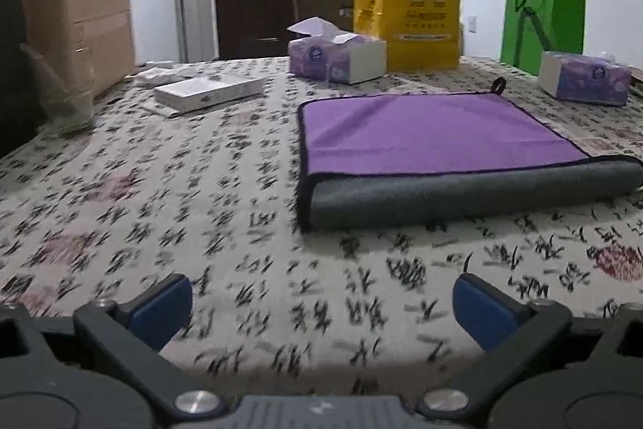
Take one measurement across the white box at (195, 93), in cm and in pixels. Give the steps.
Actual size ~ 14.5 cm
Edge pixels: (160, 102), (258, 78)
Size in the image = sqrt((258 - 160)**2 + (102 - 78)**2) = 101 px
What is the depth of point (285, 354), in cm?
18.4
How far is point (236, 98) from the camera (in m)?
0.58
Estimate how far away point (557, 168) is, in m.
0.30
